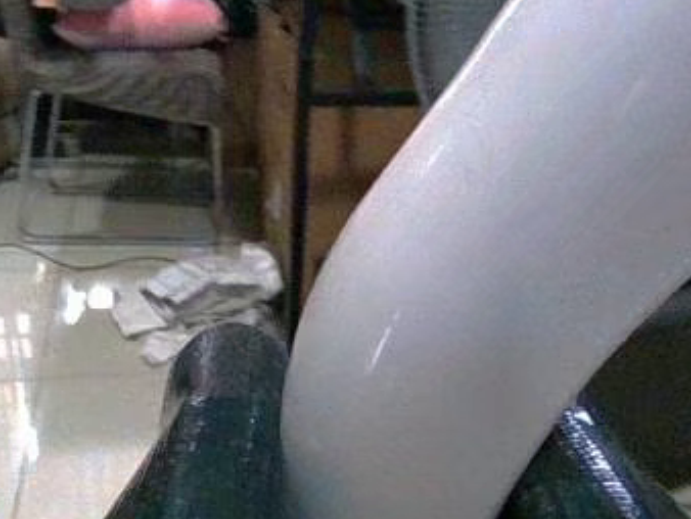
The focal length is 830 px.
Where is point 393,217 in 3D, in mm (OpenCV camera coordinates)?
(4, -3, 64)

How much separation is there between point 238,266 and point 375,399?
1.368 m

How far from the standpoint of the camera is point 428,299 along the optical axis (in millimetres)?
61

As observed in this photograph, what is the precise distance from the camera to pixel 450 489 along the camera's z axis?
0.064 metres

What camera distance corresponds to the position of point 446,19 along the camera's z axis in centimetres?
86.9

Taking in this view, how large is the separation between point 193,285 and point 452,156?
1326 millimetres

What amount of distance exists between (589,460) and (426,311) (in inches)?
0.75

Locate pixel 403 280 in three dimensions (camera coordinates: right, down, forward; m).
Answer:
(0.004, 0.002, 0.062)

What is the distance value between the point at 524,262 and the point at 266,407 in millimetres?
27

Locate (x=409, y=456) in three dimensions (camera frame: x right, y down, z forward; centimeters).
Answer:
(0.5, 1.5, 6.3)

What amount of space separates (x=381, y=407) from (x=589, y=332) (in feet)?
0.053

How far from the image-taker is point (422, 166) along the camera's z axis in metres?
0.064

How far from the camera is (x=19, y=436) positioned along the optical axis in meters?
1.095

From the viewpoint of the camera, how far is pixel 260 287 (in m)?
1.384

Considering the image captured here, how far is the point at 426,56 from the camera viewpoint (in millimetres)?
882

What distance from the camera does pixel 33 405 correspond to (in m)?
1.162

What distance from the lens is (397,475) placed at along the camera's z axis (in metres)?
0.063
